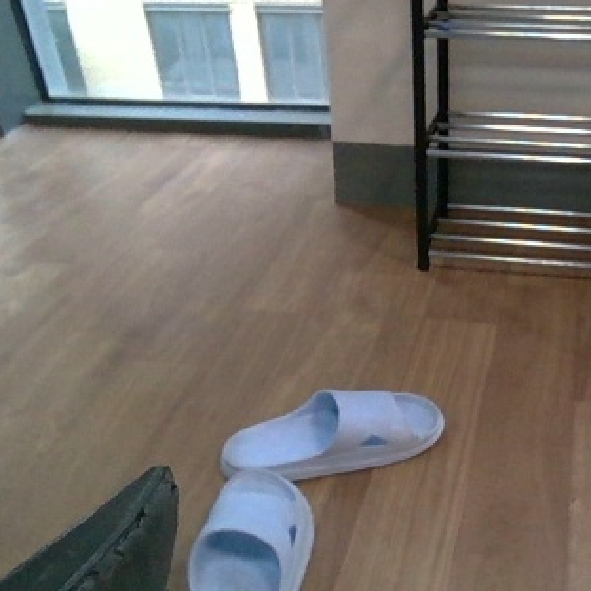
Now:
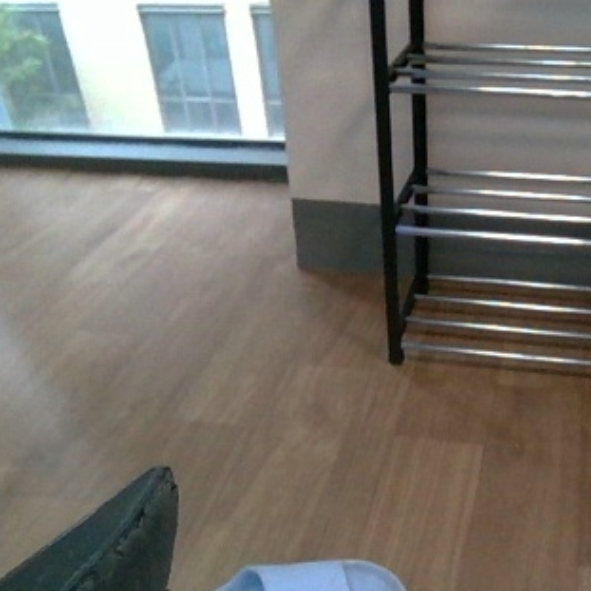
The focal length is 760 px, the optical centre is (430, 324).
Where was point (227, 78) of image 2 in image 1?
[231, 76]
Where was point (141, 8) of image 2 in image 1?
[147, 7]
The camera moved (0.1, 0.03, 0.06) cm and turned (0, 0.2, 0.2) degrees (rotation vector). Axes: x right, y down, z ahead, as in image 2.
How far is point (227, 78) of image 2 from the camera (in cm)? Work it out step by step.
Match in image 1: (231, 76)
Lens distortion: small
Without the rotation = (231, 76) rotated by (0, -0.2, -0.2) degrees = (227, 76)
Shift in y = 76 - 78 = -2 px, too small to triangulate
Estimated depth ≈ 156.6 cm
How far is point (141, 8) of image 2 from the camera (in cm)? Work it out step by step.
Match in image 1: (147, 7)
Lens distortion: small
Without the rotation = (147, 7) rotated by (0, -0.2, -0.2) degrees = (143, 8)
Shift in x = 143 - 141 = 2 px, too small to triangulate
Estimated depth ≈ 152.9 cm
